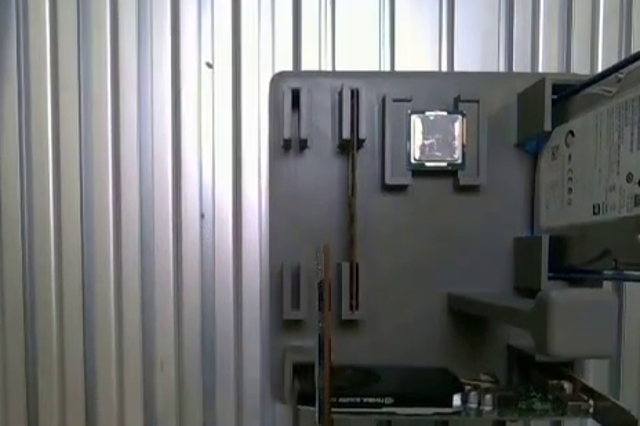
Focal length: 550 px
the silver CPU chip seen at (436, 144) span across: 3.3 centimetres
